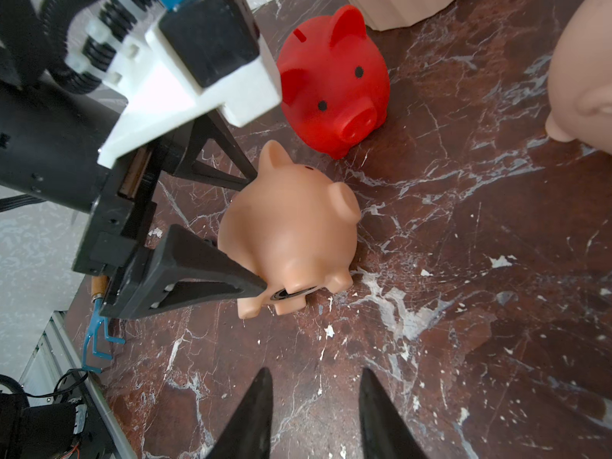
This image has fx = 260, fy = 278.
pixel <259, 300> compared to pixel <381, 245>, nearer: pixel <259, 300>
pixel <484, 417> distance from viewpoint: 15.9 cm
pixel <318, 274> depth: 17.8 cm
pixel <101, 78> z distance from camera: 11.7 cm
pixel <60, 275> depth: 59.5 cm
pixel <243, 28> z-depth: 10.1 cm
